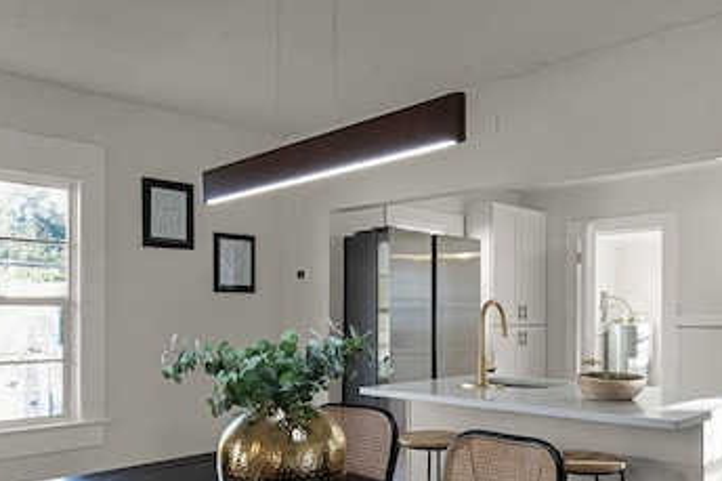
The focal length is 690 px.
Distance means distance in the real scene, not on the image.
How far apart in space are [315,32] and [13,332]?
2140mm

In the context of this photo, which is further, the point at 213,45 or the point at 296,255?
the point at 296,255

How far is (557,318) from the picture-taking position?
236 inches

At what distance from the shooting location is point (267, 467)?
1577mm

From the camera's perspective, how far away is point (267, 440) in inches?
63.2

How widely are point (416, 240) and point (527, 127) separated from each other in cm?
137

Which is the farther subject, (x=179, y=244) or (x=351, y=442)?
(x=179, y=244)

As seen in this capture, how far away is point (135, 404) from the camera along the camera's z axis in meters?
3.96

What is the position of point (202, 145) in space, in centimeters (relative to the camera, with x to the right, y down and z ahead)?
(-95, -56, 440)

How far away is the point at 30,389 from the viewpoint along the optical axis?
3656 mm

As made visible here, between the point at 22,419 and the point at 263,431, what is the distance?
2.51m

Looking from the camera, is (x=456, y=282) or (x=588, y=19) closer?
(x=588, y=19)

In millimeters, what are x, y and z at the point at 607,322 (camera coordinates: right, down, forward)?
(2661, 883, 7262)

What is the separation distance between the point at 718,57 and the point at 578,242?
130 inches

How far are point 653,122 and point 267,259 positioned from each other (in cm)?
262

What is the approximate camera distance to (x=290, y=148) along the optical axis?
2.23m

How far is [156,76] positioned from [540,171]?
196 centimetres

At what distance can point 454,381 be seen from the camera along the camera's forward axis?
363 centimetres

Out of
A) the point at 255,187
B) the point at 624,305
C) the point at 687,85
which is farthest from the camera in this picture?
the point at 624,305

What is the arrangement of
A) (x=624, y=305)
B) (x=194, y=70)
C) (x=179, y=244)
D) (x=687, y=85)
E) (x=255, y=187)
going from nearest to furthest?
(x=255, y=187)
(x=687, y=85)
(x=194, y=70)
(x=179, y=244)
(x=624, y=305)

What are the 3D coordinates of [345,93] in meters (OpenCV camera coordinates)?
(-0.07, -0.77, 3.81)

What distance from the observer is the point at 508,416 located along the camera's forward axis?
116 inches

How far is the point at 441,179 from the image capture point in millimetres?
3748
